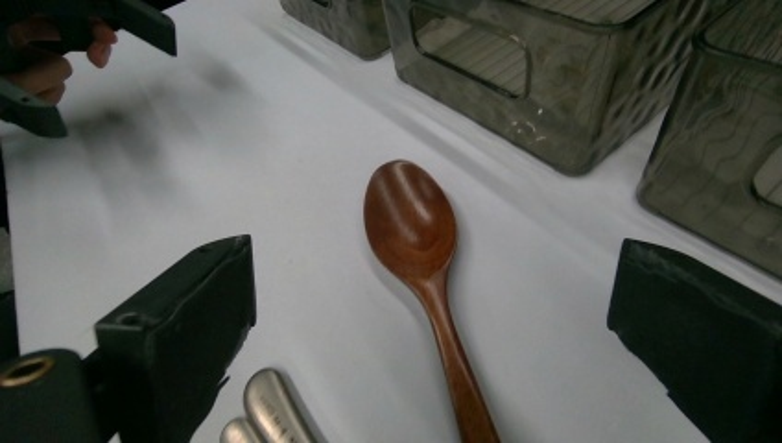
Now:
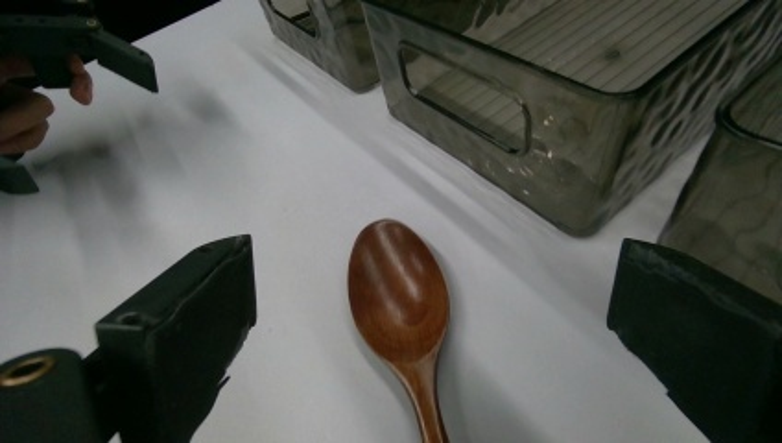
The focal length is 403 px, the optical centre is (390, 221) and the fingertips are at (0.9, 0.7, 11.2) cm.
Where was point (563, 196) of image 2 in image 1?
[559, 139]
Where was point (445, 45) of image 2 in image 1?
out of view
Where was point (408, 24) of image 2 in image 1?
out of view
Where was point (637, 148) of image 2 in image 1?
[626, 85]
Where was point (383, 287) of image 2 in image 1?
[398, 216]
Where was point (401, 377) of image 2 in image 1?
[414, 291]
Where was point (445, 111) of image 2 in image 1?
[452, 66]
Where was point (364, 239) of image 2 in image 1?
[380, 175]
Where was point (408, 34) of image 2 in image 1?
out of view
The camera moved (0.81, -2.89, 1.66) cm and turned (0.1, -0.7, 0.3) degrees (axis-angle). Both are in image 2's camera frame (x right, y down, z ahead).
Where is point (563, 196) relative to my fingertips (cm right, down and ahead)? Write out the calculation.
Same point in image 1: (559, 139)
Lens distortion: small
Corrected for the turn = (559, 139) rotated by (-0.1, 0.7, -0.3) degrees = (564, 138)
Disparity in y = 138 - 196 = -58 px
Pixels from centre = 138 - 221 = -83 px
Depth = (focal length * move down - pixels from centre * move ahead) / disparity = (403 * (-2.89) - (-83) * 1.66) / (-58) = (-1164.67 - (-137.78)) / (-58) = -1026.89 / (-58) = 17.7 cm
Right of the camera = (x - centre x) * depth / focal length = (563 - 390) * 17.7 / 403 = 7.6 cm
Down from the camera = (y - centre y) * depth / focal length = (196 - 221) * 17.7 / 403 = -1.1 cm
From the fingertips = (right, down, depth) - fingertips = (7.6, -1.1, 17.7) - (0.9, 0.7, 11.2) = (6.7, -1.8, 6.5) cm
Would closing now pinch that exact spot? no
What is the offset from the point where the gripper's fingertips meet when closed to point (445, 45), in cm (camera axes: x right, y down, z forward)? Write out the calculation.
Same point in image 1: out of view, so can't triangulate
Estimated depth ≈ 16.7 cm
Right of the camera = (x - centre x) * depth / focal length = (445 - 390) * 16.7 / 403 = 2.3 cm
Down from the camera = (y - centre y) * depth / focal length = (45 - 221) * 16.7 / 403 = -7.3 cm
From the fingertips = (right, down, depth) - fingertips = (2.3, -7.3, 16.7) - (0.9, 0.7, 11.2) = (1.4, -8.0, 5.5) cm
Would closing now pinch that exact spot? no
